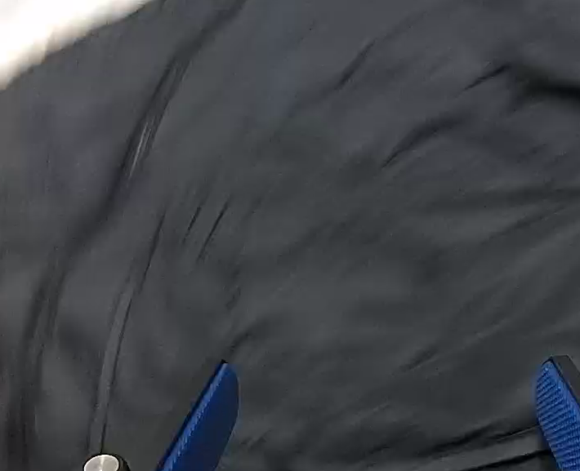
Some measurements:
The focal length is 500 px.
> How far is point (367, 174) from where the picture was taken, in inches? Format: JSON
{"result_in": 10.3}
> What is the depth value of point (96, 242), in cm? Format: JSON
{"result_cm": 28.4}
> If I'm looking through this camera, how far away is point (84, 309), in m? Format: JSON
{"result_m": 0.251}
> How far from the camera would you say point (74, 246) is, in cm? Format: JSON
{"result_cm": 28.3}
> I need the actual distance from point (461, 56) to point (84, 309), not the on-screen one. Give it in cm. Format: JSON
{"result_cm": 26.7}
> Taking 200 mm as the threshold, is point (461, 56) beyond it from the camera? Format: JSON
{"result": true}
